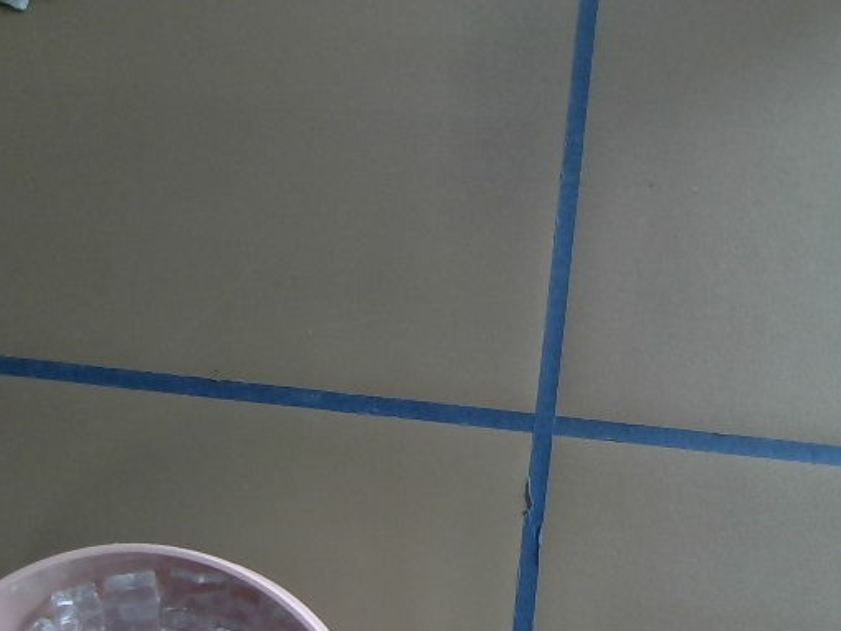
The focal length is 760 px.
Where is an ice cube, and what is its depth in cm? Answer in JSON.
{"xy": [75, 607], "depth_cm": 33.8}
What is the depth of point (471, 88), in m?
0.415
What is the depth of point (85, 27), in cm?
42.3
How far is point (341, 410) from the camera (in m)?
0.399
